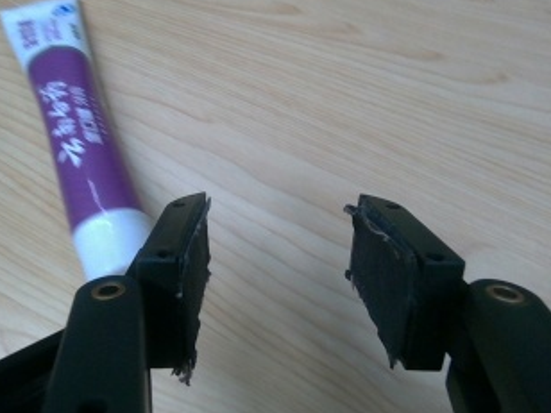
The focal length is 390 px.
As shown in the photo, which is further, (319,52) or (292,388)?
(319,52)

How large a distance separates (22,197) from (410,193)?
0.179 m

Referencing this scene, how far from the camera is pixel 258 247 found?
0.165 meters

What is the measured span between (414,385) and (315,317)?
0.041 meters

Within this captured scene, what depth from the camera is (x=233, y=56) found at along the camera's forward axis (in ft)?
0.706

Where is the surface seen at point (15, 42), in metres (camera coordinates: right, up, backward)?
(-0.141, 0.089, -0.198)

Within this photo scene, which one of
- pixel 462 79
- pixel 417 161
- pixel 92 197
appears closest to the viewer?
pixel 92 197

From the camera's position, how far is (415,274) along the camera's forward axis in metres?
0.076

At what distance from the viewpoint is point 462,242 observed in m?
0.169

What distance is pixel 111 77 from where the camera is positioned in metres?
0.207

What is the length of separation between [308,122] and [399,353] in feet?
0.442

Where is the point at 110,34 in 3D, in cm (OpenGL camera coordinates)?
(-9.8, 10.2, -22.3)

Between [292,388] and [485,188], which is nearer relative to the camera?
[292,388]

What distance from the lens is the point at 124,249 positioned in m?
0.131

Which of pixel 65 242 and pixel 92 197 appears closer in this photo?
pixel 92 197

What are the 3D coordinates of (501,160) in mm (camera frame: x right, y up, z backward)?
(104, 21, -188)

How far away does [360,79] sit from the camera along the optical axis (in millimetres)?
209

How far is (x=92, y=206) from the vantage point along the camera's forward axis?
138mm

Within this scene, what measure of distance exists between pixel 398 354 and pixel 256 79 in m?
0.163

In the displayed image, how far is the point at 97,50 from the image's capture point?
0.216m

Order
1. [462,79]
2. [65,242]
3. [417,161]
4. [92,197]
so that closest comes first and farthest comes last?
[92,197]
[65,242]
[417,161]
[462,79]

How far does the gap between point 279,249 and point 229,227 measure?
0.024 m

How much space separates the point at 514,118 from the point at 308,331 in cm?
14.6
